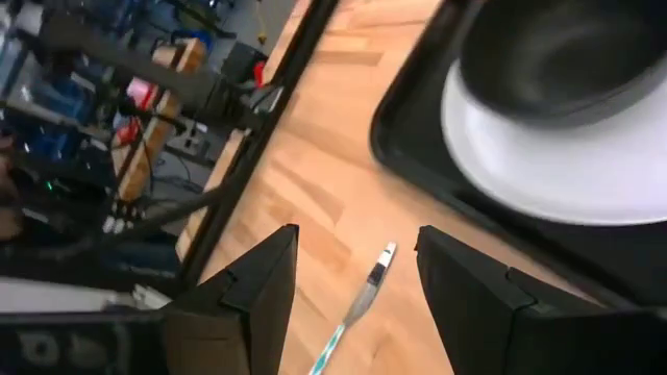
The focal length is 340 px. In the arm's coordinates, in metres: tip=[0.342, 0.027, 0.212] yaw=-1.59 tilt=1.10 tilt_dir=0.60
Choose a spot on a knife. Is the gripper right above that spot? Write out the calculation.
Knife: at (364, 299)
Where the gripper would land: (577, 303)
Offset right in the image ≈ -0.198 m
Offset up in the image ≈ 0.022 m
Image right, in the arm's axes = (cos(yaw), sin(yaw)) = (cos(-1.59), sin(-1.59)) = (-0.019, -1.000)
Image up, in the arm's axes = (-sin(yaw), cos(yaw)) = (1.000, -0.019)
Move = offset right · image right + offset up · image up = -0.198 · (-0.019, -1.000) + 0.022 · (1.000, -0.019) = (0.026, 0.198) m
Goal = tip + move = (0.342, 0.027) + (0.026, 0.198) = (0.368, 0.225) m
Distance to move = √(0.026² + 0.198²) = 0.200 m
Lined up (within 0.02 m)? 0.200 ≥ 0.02, so no
